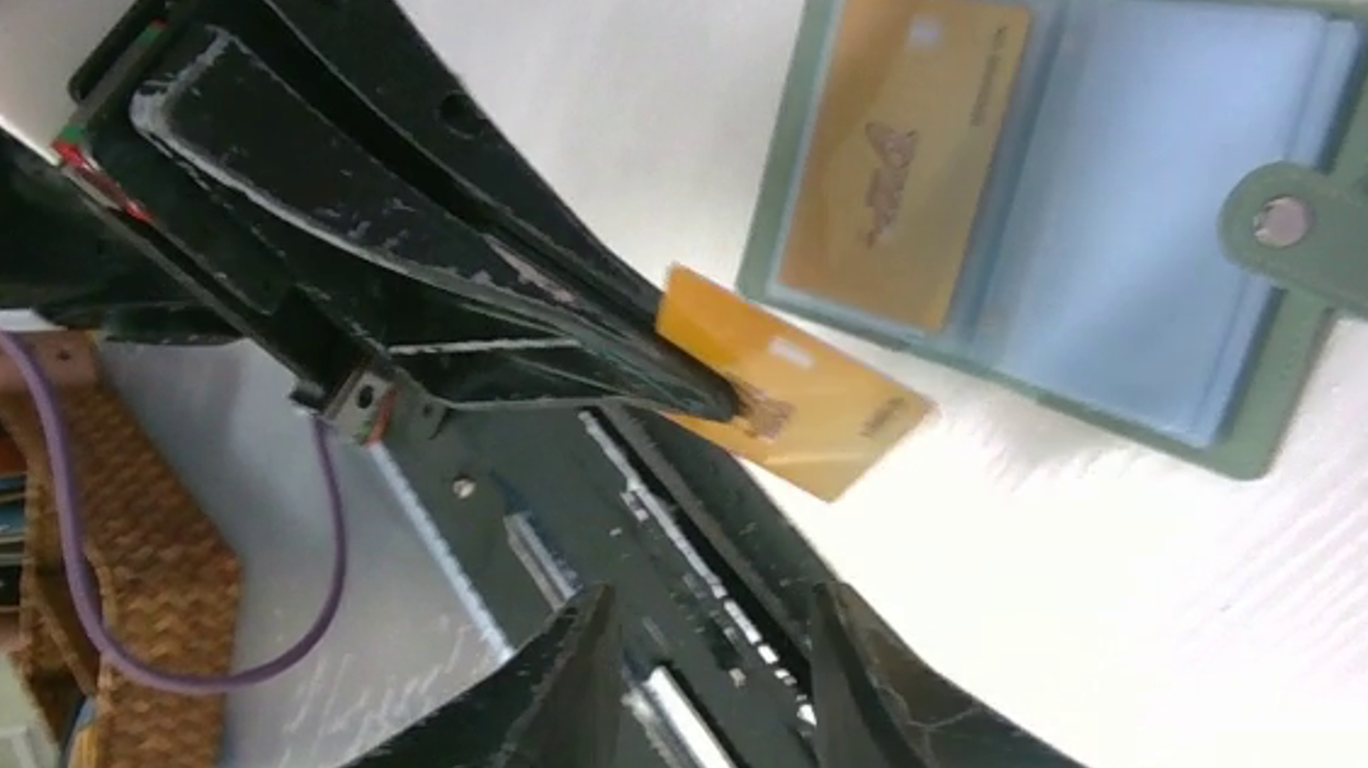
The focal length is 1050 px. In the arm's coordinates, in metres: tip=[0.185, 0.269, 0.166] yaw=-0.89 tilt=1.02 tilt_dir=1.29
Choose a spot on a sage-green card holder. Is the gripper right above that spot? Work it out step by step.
Sage-green card holder: at (1075, 212)
Spot straight below the gripper: (1150, 495)
Error right in the picture ≈ -0.018 m
Error up in the picture ≈ 0.070 m
Picture right, in the arm's axes = (cos(yaw), sin(yaw)) = (cos(-0.89), sin(-0.89)) = (0.629, -0.777)
Picture up, in the arm's axes = (-sin(yaw), cos(yaw)) = (0.777, 0.629)
Move = error right × picture right + error up × picture up = -0.018 × (0.629, -0.777) + 0.070 × (0.777, 0.629) = (0.043, 0.058) m
Target = tip + move = (0.185, 0.269) + (0.043, 0.058) = (0.228, 0.327) m
Distance to move = √(0.043² + 0.058²) = 0.072 m
Lined up (within 0.02 m)? 0.072 ≥ 0.02, so no
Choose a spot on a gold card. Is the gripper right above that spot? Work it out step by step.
Gold card: at (924, 54)
Spot straight below the gripper: (1150, 495)
Error right in the picture ≈ -0.058 m
Error up in the picture ≈ 0.114 m
Picture right, in the arm's axes = (cos(yaw), sin(yaw)) = (cos(-0.89), sin(-0.89)) = (0.629, -0.777)
Picture up, in the arm's axes = (-sin(yaw), cos(yaw)) = (0.777, 0.629)
Move = error right × picture right + error up × picture up = -0.058 × (0.629, -0.777) + 0.114 × (0.777, 0.629) = (0.052, 0.117) m
Target = tip + move = (0.185, 0.269) + (0.052, 0.117) = (0.237, 0.386) m
Distance to move = √(0.052² + 0.117²) = 0.128 m
Lined up (within 0.02 m)? 0.128 ≥ 0.02, so no
